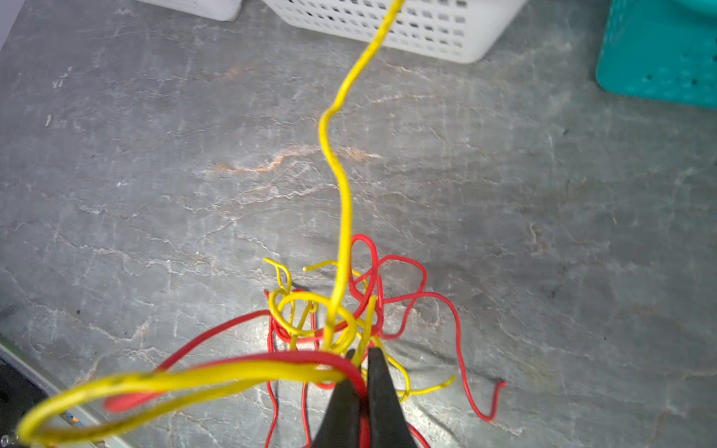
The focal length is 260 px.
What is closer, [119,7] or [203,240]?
[203,240]

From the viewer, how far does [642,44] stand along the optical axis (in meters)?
0.14

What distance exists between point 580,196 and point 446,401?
169 mm

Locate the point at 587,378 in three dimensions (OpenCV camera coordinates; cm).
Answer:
(15.1, 9.5, 17.3)

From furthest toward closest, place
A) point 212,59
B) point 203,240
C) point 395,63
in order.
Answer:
point 212,59 > point 203,240 > point 395,63

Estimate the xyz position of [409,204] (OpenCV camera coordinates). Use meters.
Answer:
(0.042, -0.016, 0.214)

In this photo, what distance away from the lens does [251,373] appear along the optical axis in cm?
6.5

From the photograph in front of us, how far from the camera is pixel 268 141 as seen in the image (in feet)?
0.83

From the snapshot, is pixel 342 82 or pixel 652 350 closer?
pixel 652 350

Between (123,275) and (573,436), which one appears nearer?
(573,436)

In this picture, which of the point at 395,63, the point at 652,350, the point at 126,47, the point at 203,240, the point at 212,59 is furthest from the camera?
the point at 126,47

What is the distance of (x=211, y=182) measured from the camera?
26.2 centimetres

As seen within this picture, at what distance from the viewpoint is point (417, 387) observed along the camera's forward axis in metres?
0.20

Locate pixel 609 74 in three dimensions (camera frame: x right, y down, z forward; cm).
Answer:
(17.3, -9.6, 17.3)

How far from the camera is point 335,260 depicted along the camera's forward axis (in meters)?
0.22

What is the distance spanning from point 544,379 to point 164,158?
386mm

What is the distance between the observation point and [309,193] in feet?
0.77

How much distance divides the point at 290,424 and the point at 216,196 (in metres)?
0.20

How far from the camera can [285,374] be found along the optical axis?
68mm

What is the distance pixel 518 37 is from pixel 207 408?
39.6 cm

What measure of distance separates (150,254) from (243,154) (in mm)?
136

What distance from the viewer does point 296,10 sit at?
8.44 inches

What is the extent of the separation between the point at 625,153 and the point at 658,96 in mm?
38
